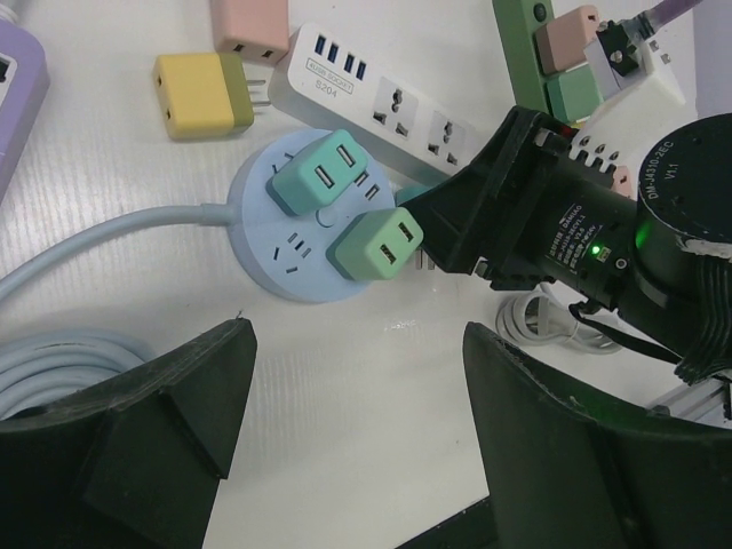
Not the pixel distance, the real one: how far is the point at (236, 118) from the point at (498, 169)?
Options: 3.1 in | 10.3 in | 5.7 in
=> 5.7 in
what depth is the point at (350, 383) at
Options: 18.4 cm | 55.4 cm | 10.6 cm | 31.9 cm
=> 31.9 cm
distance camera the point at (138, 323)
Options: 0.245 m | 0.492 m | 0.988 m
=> 0.245 m
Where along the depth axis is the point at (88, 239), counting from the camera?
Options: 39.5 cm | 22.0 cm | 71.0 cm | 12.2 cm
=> 22.0 cm
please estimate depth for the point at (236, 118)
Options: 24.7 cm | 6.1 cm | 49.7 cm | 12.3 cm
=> 24.7 cm
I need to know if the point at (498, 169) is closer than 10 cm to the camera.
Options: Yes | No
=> No
